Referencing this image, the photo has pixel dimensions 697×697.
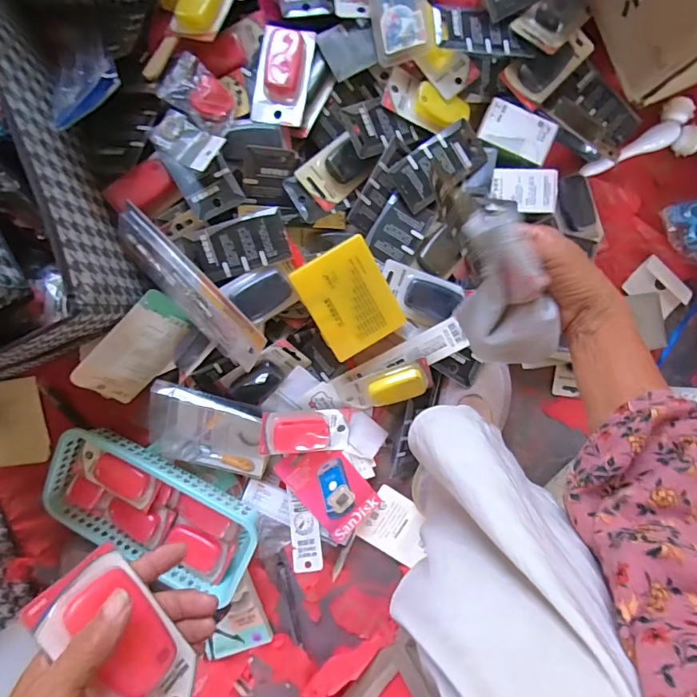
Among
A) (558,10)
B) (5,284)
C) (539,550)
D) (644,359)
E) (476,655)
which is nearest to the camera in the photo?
(476,655)

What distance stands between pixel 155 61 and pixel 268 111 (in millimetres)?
127

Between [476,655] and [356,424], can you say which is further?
[356,424]

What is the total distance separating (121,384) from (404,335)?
35.7cm

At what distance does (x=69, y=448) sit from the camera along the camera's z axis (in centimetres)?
54.3

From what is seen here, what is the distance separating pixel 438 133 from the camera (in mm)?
499

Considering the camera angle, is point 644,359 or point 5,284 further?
point 5,284

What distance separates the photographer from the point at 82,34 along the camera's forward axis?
0.495 m

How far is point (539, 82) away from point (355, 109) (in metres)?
0.209

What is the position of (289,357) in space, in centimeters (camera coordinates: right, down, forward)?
(-7.0, 1.1, 53.0)

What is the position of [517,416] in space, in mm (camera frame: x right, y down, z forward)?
(221, 88, 578)

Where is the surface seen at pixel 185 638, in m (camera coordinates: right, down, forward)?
(-0.101, 0.180, 0.275)

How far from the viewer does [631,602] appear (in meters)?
0.208

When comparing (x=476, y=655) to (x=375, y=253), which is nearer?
(x=476, y=655)

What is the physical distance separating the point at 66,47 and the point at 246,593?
684 mm

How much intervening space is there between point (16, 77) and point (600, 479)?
23.63 inches

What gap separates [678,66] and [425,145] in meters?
0.259

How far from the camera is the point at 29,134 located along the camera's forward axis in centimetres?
40.0

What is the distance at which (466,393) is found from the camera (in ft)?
1.746

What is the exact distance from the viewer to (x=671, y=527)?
238 mm

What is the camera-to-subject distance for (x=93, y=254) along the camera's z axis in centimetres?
44.0

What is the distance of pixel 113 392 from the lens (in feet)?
1.831

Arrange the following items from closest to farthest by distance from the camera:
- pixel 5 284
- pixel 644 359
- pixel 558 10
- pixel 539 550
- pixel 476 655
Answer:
pixel 476 655
pixel 539 550
pixel 644 359
pixel 5 284
pixel 558 10
